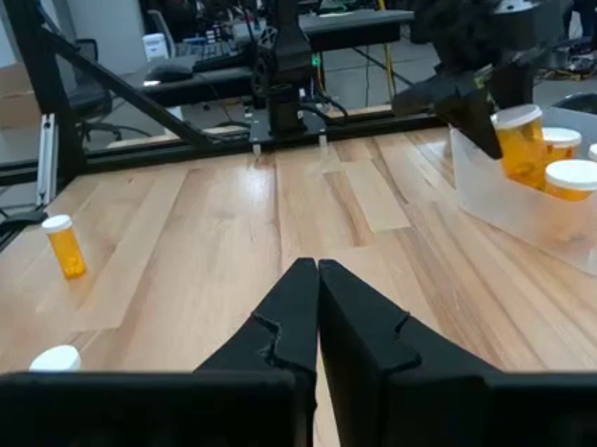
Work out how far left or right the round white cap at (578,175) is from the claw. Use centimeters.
right 22.6

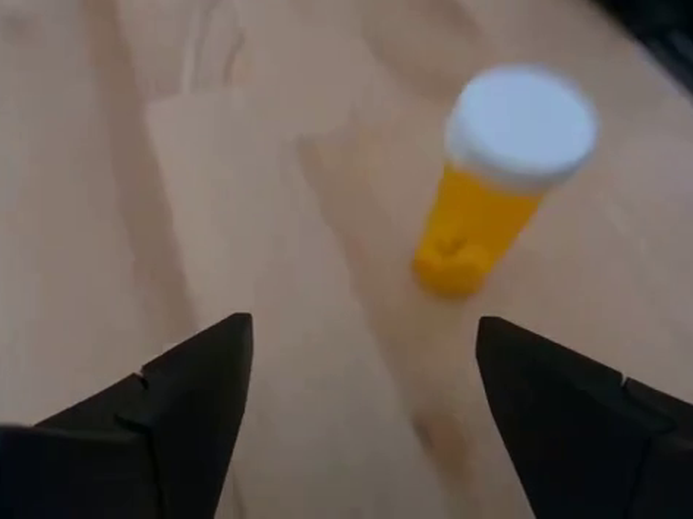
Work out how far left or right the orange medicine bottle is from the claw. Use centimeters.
right 2.7

